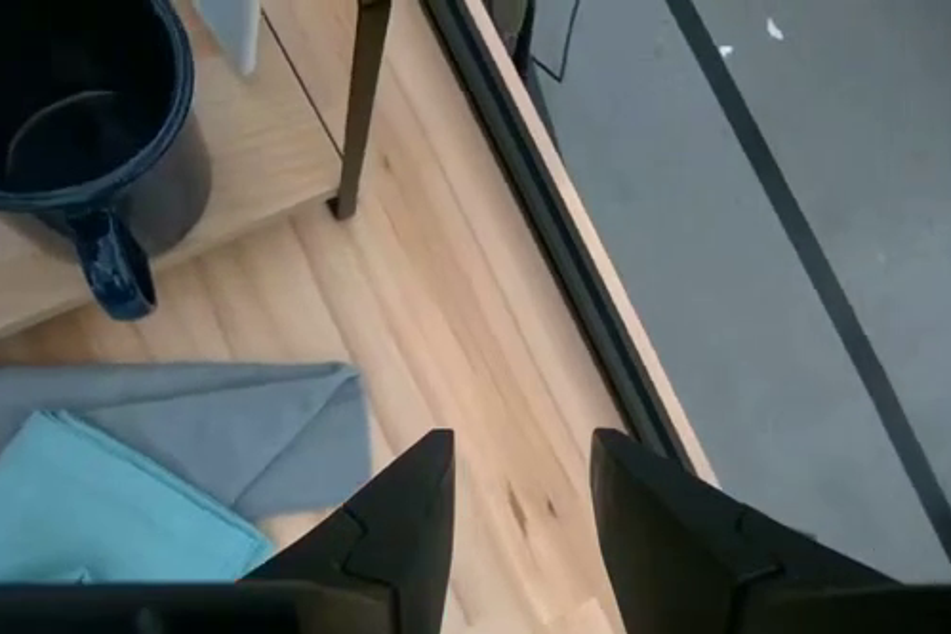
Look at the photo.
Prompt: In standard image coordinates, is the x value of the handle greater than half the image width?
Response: no

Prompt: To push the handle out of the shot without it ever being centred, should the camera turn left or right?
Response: right

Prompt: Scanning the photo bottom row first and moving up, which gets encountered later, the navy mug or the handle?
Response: the navy mug

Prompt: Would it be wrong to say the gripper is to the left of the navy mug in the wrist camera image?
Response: yes

